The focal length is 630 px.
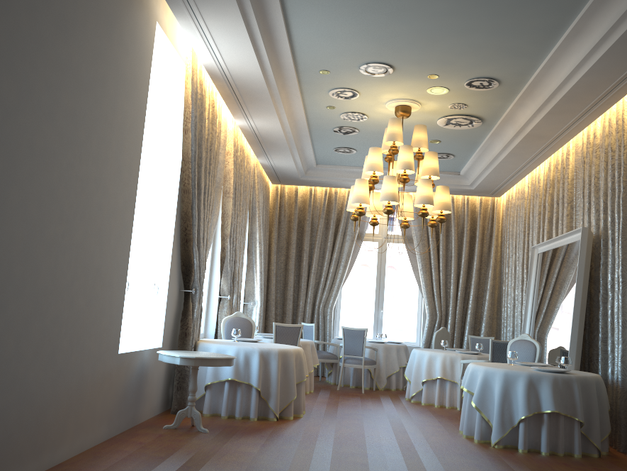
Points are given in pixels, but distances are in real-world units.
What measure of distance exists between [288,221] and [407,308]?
762 centimetres

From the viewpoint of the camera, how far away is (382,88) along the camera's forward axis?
27.5ft

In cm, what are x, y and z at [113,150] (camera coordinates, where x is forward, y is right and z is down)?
(538, -173, -74)

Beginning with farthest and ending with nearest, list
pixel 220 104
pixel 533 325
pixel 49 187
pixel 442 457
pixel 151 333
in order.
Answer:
pixel 533 325 > pixel 220 104 > pixel 151 333 > pixel 442 457 > pixel 49 187

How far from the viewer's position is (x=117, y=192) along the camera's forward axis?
18.2 ft

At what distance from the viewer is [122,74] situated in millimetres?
5479

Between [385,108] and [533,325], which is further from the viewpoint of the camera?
[533,325]

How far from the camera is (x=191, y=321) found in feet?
25.1

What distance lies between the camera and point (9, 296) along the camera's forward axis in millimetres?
3901

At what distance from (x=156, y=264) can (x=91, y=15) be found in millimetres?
3270

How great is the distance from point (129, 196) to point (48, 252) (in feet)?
5.11

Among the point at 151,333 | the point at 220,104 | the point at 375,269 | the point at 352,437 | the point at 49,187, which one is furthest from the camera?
the point at 375,269

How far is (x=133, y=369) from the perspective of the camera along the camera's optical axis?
6.29m

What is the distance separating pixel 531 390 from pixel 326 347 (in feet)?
22.3

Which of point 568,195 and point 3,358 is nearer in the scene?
point 3,358

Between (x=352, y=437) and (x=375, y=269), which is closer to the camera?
(x=352, y=437)

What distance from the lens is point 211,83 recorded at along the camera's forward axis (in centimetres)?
836

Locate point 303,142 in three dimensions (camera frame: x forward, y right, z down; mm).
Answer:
(11128, -177, -1643)

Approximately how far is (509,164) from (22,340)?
28.7ft

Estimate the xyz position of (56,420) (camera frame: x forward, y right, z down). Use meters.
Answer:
(4.67, -1.91, 1.37)

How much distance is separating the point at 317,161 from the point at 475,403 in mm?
6684

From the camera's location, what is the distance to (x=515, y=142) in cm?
964

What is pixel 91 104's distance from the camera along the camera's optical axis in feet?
16.0
